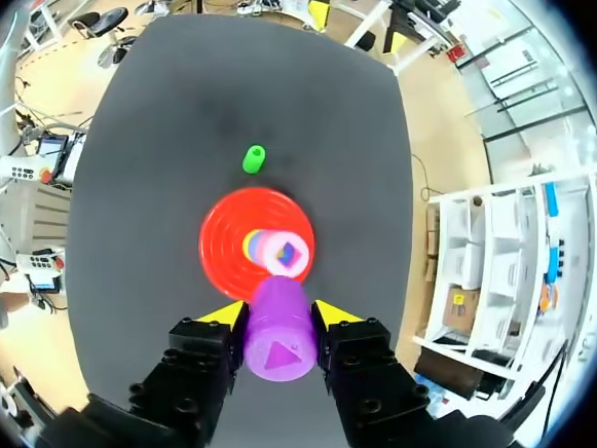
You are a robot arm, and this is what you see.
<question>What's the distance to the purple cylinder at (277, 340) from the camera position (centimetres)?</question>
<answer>8.1 cm.</answer>
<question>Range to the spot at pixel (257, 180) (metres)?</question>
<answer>0.329 m.</answer>
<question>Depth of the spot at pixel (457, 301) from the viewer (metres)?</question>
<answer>1.182 m.</answer>
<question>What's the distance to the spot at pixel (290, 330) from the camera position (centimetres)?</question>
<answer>8.3 cm.</answer>
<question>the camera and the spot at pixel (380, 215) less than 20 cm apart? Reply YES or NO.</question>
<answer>NO.</answer>
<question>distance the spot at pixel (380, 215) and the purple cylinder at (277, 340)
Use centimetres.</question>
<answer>36.7 cm.</answer>
